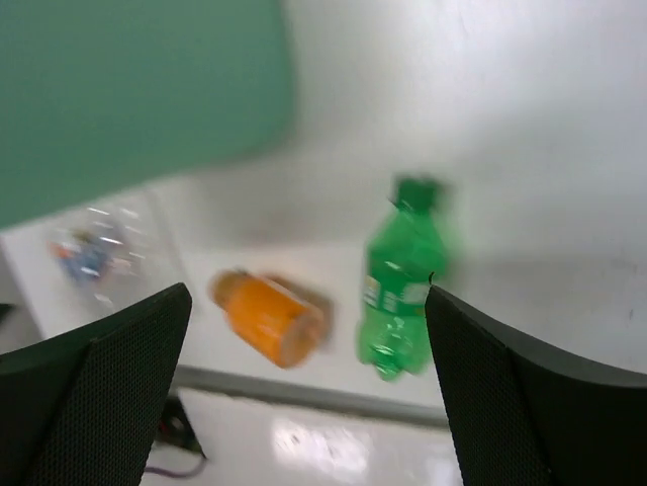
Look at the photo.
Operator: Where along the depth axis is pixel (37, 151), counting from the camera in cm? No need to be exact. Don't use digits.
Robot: sixteen centimetres
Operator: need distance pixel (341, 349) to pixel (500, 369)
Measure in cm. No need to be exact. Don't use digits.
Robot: thirty-two centimetres
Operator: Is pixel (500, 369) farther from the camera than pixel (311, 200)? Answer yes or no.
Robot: no
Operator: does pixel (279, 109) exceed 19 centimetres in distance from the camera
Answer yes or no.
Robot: yes
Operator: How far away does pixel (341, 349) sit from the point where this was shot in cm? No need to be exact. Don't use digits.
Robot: forty centimetres
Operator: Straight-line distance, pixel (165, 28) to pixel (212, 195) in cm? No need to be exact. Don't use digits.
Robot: twenty-one centimetres
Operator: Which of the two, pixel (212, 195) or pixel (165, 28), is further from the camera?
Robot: pixel (212, 195)
